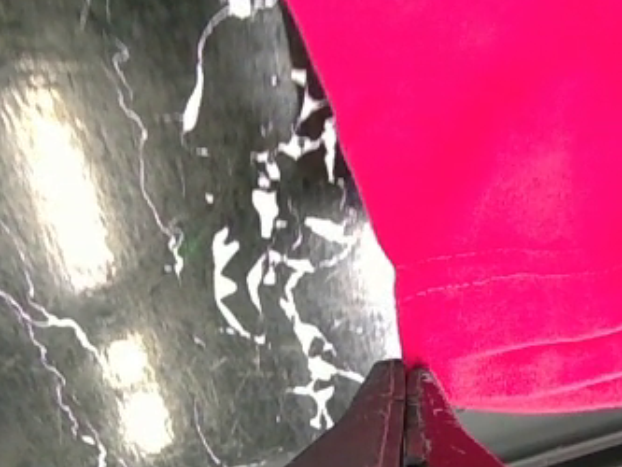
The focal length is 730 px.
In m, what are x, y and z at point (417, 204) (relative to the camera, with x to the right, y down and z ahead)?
(0.032, -0.008, 0.216)

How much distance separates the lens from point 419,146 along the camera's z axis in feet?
0.714

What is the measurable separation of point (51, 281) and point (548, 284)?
0.150 m

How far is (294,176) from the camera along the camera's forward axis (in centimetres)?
23.3

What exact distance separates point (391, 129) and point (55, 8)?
98mm

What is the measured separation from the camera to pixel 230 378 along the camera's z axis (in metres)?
0.248

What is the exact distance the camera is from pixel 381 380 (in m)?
0.136

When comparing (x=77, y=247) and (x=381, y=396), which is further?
(x=77, y=247)

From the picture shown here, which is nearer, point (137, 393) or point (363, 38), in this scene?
point (363, 38)

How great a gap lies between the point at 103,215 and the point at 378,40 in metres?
0.098

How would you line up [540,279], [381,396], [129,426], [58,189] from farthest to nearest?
[129,426], [58,189], [540,279], [381,396]

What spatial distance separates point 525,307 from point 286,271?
0.080m

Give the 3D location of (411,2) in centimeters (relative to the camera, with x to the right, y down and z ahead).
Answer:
(3.0, -6.7, 21.7)

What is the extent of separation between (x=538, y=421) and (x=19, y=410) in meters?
0.183

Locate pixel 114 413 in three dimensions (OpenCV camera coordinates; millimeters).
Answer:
(-64, 60, 247)

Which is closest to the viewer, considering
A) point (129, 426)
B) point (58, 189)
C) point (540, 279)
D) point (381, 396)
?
point (381, 396)

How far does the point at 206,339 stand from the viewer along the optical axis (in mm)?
244

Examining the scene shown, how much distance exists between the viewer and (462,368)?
0.644 ft

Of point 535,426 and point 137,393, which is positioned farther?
point 535,426

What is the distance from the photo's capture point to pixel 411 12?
0.217 meters

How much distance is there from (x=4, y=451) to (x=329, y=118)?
15.1cm

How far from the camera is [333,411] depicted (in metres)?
0.114

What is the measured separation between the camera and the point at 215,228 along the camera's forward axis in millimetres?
235
